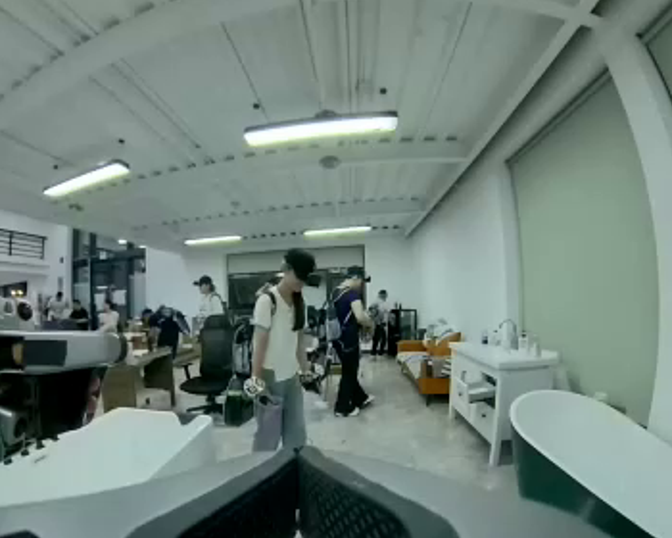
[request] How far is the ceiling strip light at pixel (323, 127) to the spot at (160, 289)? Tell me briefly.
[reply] Looks like 4.21m.
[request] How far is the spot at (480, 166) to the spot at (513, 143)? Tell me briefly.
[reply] Looks like 0.63m.
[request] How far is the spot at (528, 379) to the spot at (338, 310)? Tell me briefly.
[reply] Looks like 1.69m.
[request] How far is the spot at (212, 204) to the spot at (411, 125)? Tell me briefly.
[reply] Looks like 3.08m.
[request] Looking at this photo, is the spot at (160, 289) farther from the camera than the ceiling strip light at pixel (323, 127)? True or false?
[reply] true
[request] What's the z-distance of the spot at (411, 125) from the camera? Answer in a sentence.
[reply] The spot at (411, 125) sits about 2.64m away.
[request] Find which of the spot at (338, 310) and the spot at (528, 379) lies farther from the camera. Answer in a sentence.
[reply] The more distant is the spot at (338, 310).
